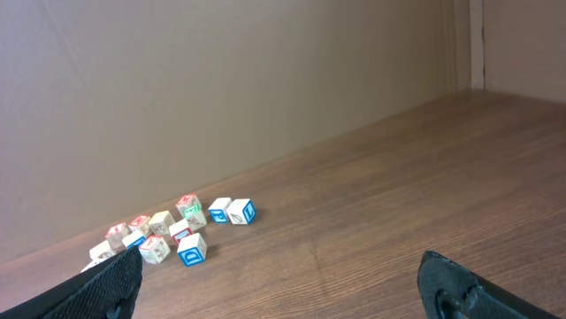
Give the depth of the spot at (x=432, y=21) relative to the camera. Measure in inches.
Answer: About 23.5 in.
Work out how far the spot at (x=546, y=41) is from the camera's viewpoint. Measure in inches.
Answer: It's about 19.1 in away.
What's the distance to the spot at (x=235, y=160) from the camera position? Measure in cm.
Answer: 63.4 cm, roughly.
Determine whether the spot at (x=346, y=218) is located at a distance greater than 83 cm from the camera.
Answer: no
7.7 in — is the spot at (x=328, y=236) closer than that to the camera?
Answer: no
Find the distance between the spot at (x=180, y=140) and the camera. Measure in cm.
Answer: I'd estimate 59.7 cm.
